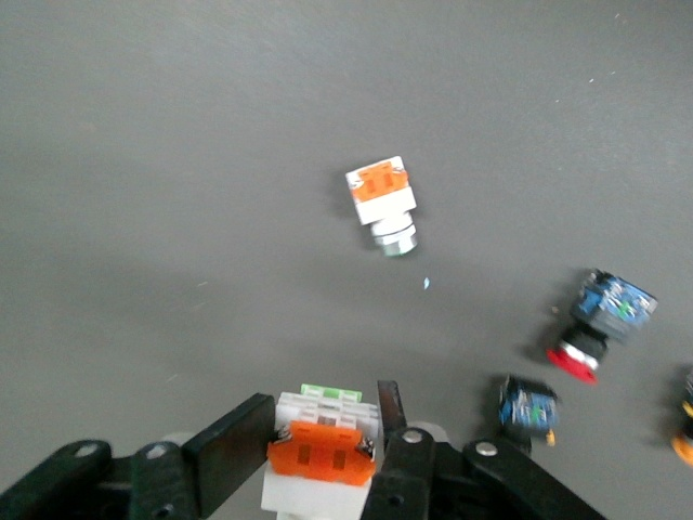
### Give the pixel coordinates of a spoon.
I can't answer that: there isn't a spoon in the photo.

### At what distance from the camera does the spot at x=210, y=221 appear in metres?
The spot at x=210, y=221 sits about 0.304 metres away.

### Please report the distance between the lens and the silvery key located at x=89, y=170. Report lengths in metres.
I can't spot any silvery key.

### Tell me whether the spot at x=339, y=245 is closer to the camera than the white switch located at x=321, y=462.
nope

